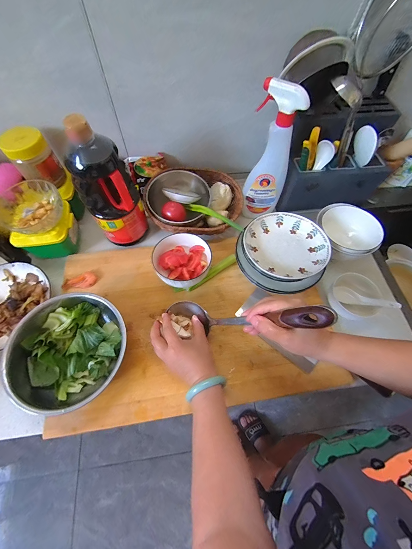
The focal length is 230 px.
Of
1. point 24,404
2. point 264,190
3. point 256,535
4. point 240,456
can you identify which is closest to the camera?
point 256,535

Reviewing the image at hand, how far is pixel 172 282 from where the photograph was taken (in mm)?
471

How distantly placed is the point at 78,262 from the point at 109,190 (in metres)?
0.20

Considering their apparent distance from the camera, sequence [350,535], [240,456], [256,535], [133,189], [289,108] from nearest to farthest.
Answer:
[350,535] < [256,535] < [240,456] < [289,108] < [133,189]

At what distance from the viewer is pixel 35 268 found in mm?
535

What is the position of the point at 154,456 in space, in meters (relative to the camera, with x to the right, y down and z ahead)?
(-0.225, 0.793, 1.020)

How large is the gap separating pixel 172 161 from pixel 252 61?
0.887 ft

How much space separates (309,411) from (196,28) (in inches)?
56.19

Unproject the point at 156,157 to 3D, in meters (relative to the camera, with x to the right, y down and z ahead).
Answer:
(-0.125, -0.296, 0.590)

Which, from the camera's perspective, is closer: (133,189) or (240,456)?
(240,456)

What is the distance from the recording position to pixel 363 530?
167 mm

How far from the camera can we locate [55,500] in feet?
3.11

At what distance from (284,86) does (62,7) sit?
0.38 metres

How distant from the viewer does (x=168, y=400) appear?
425 millimetres

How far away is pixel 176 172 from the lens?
57.6cm

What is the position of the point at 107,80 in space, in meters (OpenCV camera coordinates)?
(-0.196, -0.384, 0.464)

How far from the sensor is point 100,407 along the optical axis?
0.42 metres

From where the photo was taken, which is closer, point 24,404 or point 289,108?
point 24,404

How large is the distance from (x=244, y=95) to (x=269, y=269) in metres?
0.39

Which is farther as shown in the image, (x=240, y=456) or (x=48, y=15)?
(x=48, y=15)

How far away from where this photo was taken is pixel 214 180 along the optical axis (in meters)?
0.63

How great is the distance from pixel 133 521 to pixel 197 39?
1.51 meters

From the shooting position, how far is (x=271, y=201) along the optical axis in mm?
591
